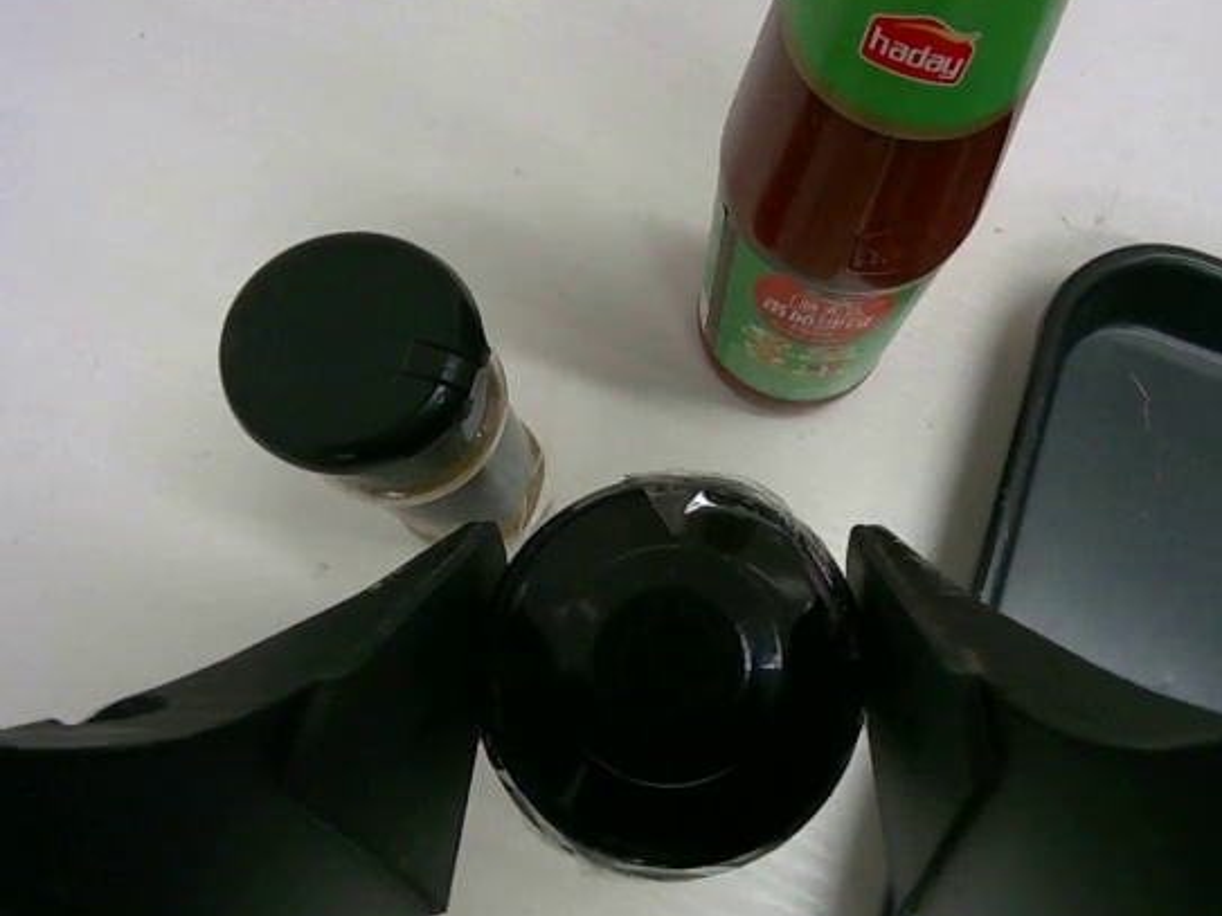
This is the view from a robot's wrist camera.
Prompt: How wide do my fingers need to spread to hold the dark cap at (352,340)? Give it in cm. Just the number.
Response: 4

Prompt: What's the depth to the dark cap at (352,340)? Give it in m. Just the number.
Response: 0.14

